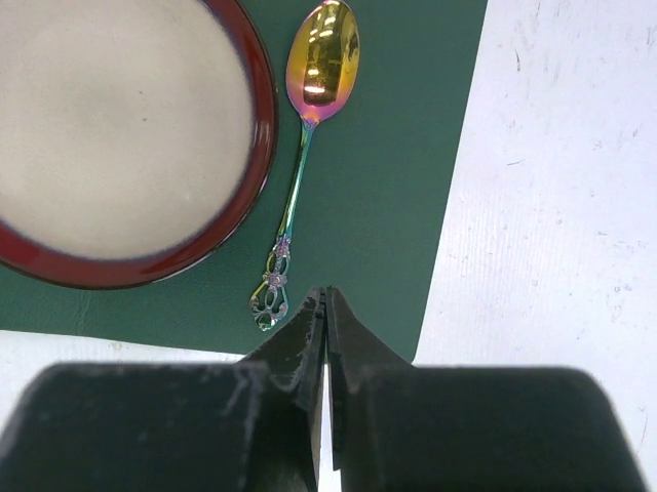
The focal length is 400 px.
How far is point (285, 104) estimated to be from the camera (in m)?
0.253

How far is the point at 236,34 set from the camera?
0.228 m

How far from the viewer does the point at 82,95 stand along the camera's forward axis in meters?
0.228

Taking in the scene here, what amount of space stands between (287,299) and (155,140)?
5.07 inches

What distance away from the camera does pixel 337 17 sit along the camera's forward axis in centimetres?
22.0

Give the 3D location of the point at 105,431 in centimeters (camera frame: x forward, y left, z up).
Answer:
(3.1, 1.8, -1.4)

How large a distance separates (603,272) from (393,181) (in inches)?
7.14

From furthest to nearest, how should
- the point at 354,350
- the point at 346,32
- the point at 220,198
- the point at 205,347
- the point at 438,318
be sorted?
the point at 438,318
the point at 205,347
the point at 220,198
the point at 346,32
the point at 354,350

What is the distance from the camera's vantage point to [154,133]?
23.6cm

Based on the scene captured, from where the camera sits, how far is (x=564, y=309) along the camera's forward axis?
0.304 meters

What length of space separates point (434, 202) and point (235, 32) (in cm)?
16.4

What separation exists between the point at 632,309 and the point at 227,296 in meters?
0.311

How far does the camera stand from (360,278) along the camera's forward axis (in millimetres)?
276

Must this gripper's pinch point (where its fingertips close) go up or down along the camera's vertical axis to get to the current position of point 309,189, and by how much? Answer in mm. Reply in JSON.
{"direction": "up", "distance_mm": 57}

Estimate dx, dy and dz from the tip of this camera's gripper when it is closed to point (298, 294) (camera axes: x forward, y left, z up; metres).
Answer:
(0.122, 0.020, -0.013)

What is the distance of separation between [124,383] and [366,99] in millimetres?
255

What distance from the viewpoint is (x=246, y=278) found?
266 mm

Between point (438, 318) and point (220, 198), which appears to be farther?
point (438, 318)

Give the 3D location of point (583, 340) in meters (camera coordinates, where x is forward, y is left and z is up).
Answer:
(0.310, -0.199, -0.072)

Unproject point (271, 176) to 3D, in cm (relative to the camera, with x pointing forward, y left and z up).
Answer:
(25.8, 3.8, 4.7)

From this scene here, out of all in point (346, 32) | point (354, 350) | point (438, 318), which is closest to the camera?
point (354, 350)

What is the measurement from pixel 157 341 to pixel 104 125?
0.139 m

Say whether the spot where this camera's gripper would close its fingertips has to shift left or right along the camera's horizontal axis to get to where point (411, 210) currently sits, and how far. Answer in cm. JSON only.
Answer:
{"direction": "right", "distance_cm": 5.7}

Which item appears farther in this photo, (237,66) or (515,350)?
(515,350)

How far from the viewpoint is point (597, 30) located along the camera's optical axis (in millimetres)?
277

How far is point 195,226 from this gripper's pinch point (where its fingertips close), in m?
0.130

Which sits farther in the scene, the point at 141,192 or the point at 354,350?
the point at 141,192
